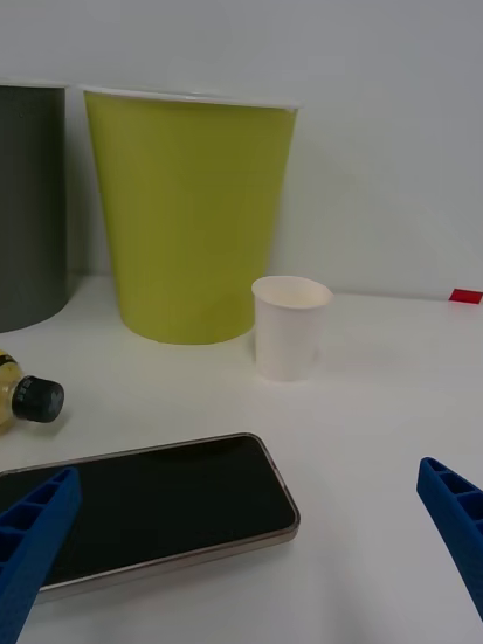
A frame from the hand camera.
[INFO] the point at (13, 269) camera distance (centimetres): 44.6
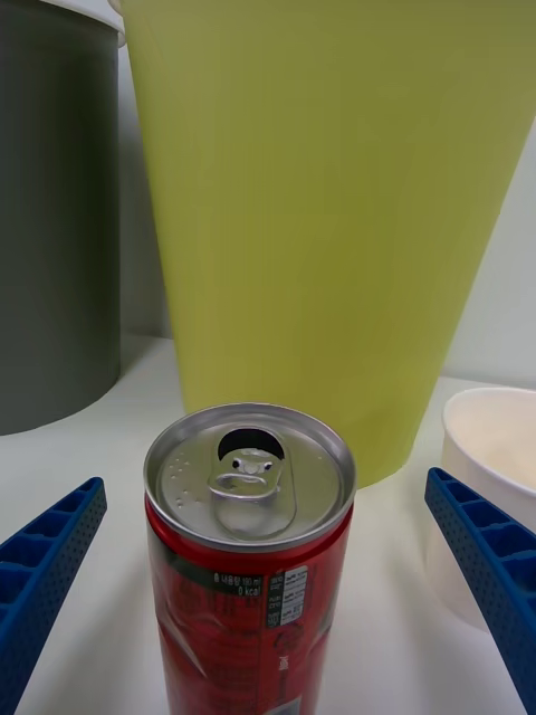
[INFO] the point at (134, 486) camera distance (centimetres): 24.2
